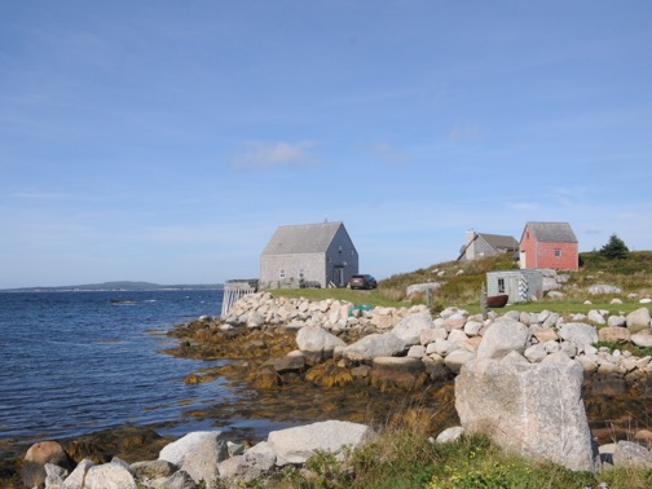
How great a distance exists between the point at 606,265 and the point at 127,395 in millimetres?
42338

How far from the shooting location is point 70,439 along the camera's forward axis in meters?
14.3

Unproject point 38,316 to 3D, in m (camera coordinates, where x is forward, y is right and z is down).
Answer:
(67.20, -30.64, 7.67)

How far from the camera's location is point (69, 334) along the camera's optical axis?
142ft

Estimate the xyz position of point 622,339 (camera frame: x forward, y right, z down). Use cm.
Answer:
(2109, 959, 309)

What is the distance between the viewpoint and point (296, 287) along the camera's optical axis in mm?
55402

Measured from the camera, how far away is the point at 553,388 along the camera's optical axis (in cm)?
788

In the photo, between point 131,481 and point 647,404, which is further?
point 647,404

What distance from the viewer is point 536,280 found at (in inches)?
1309

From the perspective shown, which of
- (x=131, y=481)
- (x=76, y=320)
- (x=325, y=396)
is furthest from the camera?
(x=76, y=320)

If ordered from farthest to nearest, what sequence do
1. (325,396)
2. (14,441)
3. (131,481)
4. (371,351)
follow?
(371,351) > (325,396) > (14,441) > (131,481)

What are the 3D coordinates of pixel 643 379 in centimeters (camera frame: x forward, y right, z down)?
(1862, 906, 387)

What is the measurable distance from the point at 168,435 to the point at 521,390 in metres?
9.52

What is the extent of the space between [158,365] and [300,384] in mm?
8617

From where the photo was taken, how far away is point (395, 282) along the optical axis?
52.1 metres

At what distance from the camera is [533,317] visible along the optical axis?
79.5ft

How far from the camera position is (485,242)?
7096cm

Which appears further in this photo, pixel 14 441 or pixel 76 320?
pixel 76 320

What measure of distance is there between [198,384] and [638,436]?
14330 mm

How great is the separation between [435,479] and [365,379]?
14.3 meters

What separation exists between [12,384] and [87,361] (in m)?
6.41

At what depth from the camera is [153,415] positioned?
1708 cm

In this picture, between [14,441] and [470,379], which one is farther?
[14,441]
